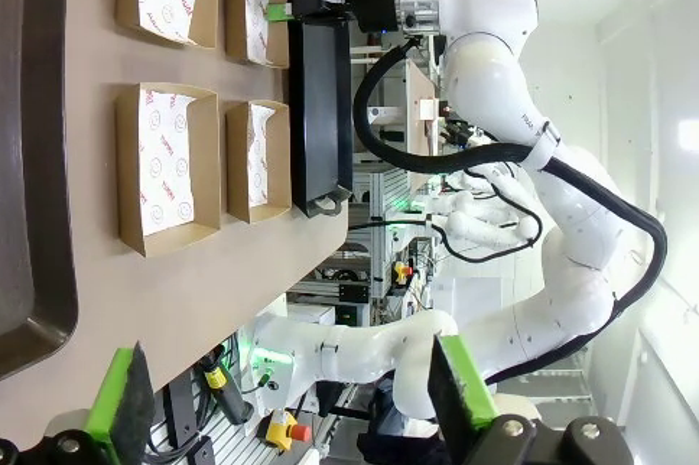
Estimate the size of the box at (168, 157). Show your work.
Actual span ≈ 15.5 cm
Endpoints: (166, 83), (171, 251)
Span in pixels = √((171 − 166)² + (251 − 83)²) = 168 px
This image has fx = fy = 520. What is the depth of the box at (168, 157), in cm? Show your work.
Distance from the camera = focal length × actual span / span in pixels = 520 × 15.5 / 168 = 48.0 cm
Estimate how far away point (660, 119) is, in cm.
292.2
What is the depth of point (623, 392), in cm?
321.9
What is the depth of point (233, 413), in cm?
86.3
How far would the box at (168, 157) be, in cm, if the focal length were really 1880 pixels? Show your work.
Distance from the camera = focal length × actual span / span in pixels = 1880 × 15.5 / 168 = 173.5 cm
